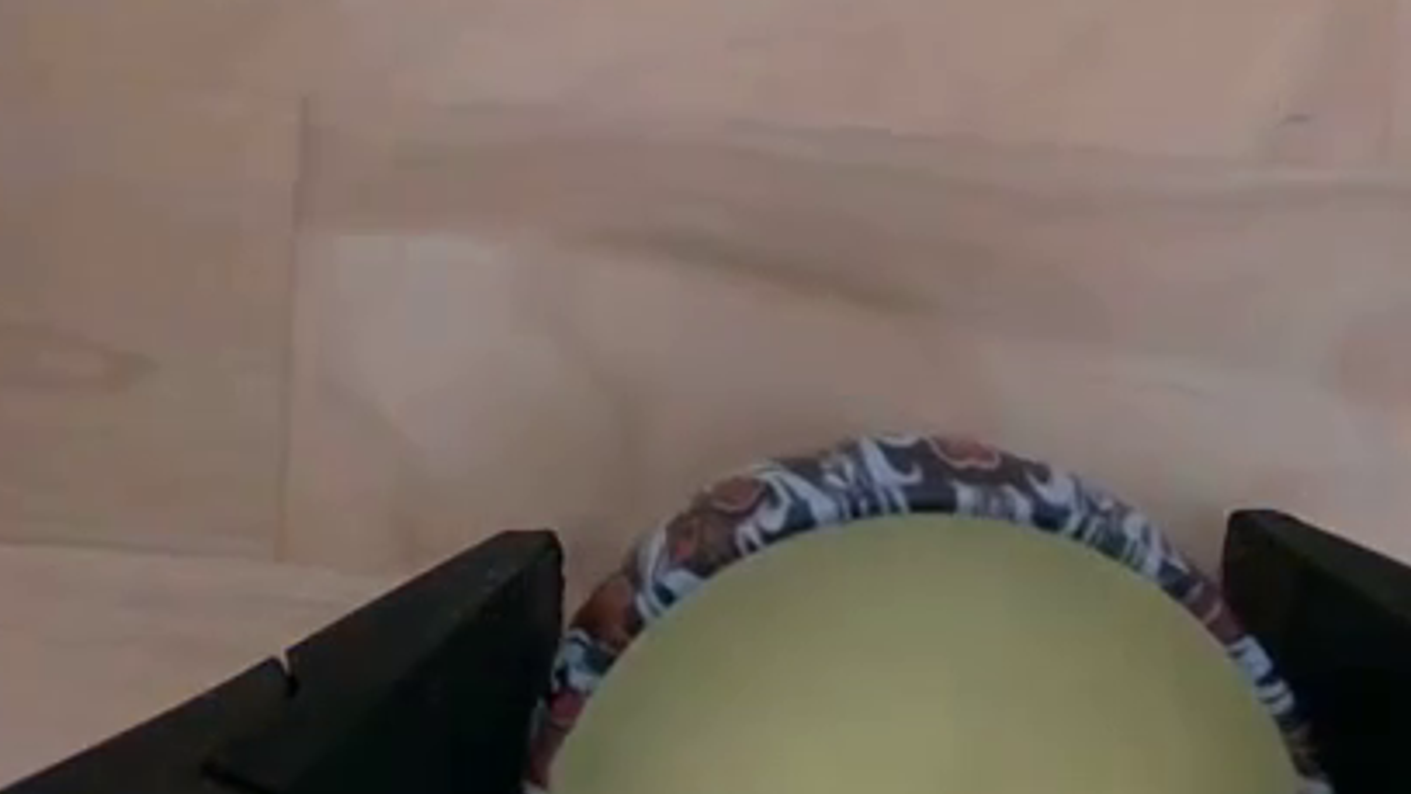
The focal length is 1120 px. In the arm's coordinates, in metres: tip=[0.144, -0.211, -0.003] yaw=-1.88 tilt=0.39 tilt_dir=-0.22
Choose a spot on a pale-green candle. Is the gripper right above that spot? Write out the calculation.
Pale-green candle: at (923, 757)
Spot straight below the gripper: (892, 554)
Gap right in the image ≈ 0.000 m
Gap up in the image ≈ -0.009 m
Image right, in the arm's axes = (cos(yaw), sin(yaw)) = (cos(-1.88), sin(-1.88)) = (-0.304, -0.953)
Image up, in the arm's axes = (-sin(yaw), cos(yaw)) = (0.953, -0.304)
Move = gap right · image right + gap up · image up = 0.000 · (-0.304, -0.953) + (-0.009) · (0.953, -0.304) = (-0.009, 0.003) m
Goal = tip + move = (0.144, -0.211) + (-0.009, 0.003) = (0.135, -0.208) m
Distance to move = √((-0.009)² + 0.003²) = 0.009 m
Lined up (within 0.02 m)? 0.009 < 0.02, so yes
